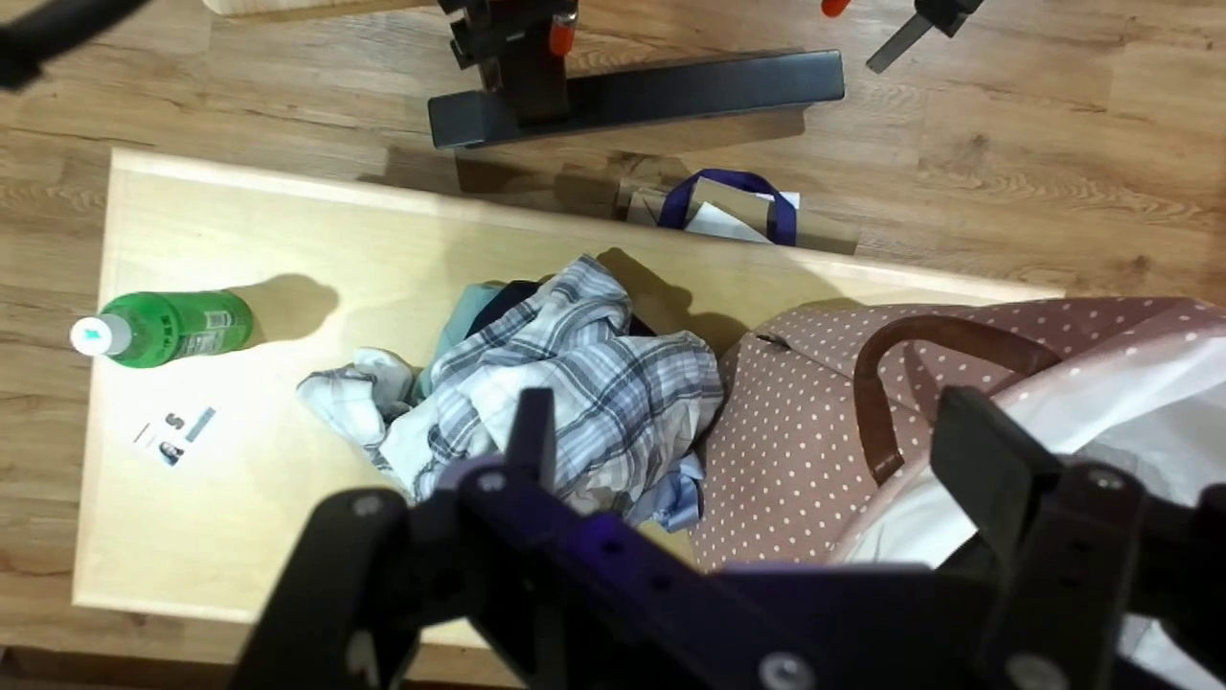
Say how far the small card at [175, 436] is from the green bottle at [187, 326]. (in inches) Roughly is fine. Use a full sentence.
From the small card at [175, 436] to the green bottle at [187, 326] it is 8 in.
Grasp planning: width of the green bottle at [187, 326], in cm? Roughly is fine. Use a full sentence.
The green bottle at [187, 326] has a width of 6 cm.
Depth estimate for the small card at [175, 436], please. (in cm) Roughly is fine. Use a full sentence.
From the lens, the small card at [175, 436] is about 77 cm away.
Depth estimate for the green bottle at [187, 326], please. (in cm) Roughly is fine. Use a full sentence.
In this image, the depth of the green bottle at [187, 326] is roughly 63 cm.
